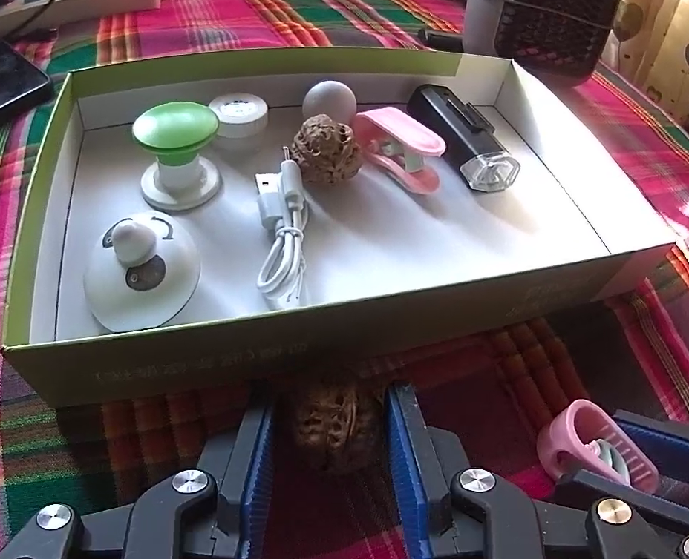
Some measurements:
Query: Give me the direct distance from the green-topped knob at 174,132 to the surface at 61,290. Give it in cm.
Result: 6.9
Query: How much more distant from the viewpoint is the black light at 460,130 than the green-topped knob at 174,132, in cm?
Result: 4.9
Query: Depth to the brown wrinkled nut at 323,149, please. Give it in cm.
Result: 17.0
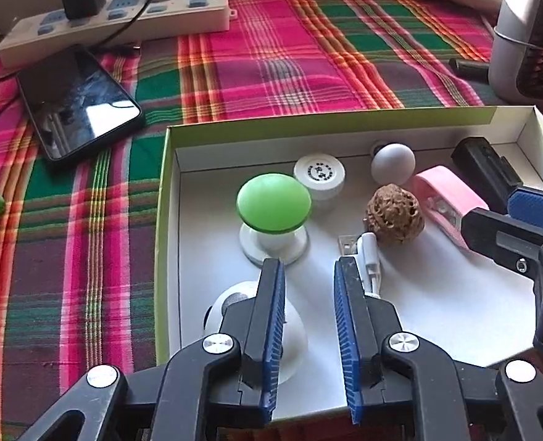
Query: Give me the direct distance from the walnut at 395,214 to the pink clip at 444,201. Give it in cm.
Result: 3.6
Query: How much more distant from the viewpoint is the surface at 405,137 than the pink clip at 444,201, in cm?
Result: 3.3
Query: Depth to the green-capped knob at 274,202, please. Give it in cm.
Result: 16.6
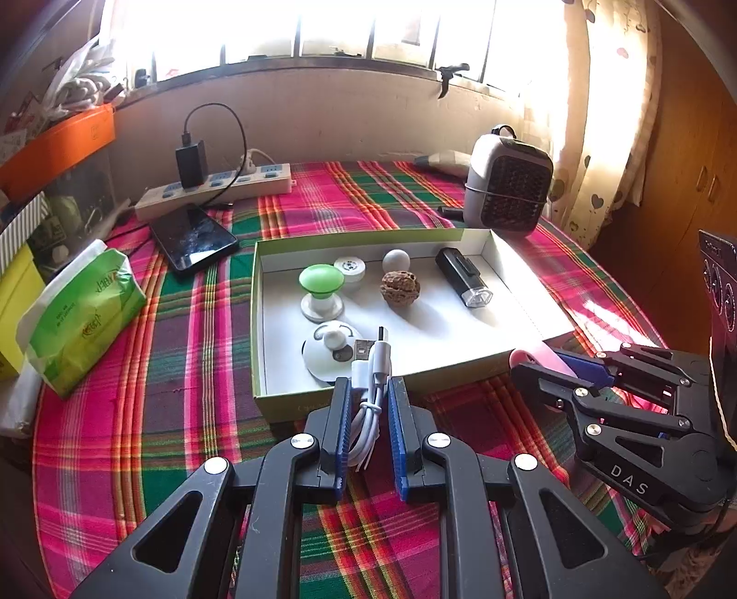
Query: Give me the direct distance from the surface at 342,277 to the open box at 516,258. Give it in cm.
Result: 17.3
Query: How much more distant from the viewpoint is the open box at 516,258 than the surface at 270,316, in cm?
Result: 3.7
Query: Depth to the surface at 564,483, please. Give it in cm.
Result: 13.4
